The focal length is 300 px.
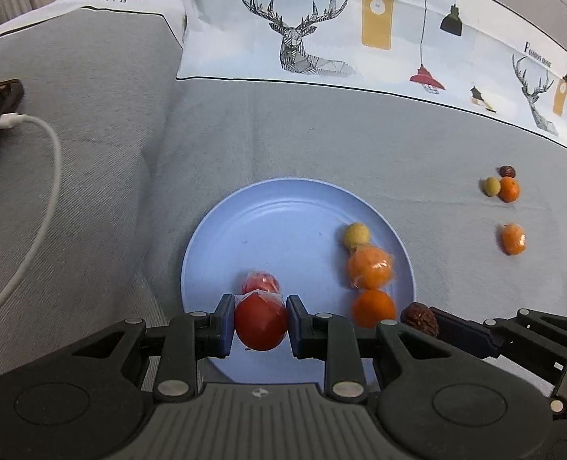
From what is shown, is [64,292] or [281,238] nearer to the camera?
[64,292]

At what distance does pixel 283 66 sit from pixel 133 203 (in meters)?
0.352

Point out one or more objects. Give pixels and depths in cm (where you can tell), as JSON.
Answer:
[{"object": "bare orange", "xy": [374, 307], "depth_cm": 22.9}, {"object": "yellow-green fruit", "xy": [355, 234], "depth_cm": 26.6}, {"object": "blue plate", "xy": [271, 218], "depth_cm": 27.9}, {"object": "red tomato-like fruit", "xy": [259, 324], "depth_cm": 12.7}, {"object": "white charging cable", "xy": [55, 187]}, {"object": "wrapped red fruit", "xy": [259, 281], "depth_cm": 22.5}]

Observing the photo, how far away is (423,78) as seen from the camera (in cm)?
46.5

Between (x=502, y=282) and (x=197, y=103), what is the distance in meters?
0.451

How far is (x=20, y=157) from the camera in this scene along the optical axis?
12.1 centimetres

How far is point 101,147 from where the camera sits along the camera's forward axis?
0.168 m

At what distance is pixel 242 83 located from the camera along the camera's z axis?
394 millimetres

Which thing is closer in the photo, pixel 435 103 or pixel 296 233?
pixel 296 233

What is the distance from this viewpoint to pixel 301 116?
0.373 meters

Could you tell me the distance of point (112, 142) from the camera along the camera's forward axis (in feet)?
0.579

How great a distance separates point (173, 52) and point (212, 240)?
23.3 centimetres

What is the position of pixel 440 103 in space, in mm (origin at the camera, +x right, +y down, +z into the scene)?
(283, -223, 442)

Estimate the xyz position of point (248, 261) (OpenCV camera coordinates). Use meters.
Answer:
(-0.030, 0.028, 0.257)

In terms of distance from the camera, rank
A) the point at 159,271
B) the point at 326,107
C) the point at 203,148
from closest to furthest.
the point at 159,271
the point at 203,148
the point at 326,107

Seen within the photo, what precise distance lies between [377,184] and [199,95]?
262 millimetres

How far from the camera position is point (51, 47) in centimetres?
16.7

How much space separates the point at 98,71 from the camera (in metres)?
0.184
